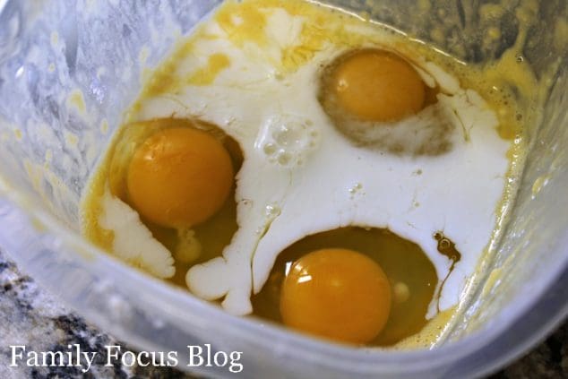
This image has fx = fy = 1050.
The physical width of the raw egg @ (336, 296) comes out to 3.9 centimetres.
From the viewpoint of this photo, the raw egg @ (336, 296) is 37.3 centimetres away.
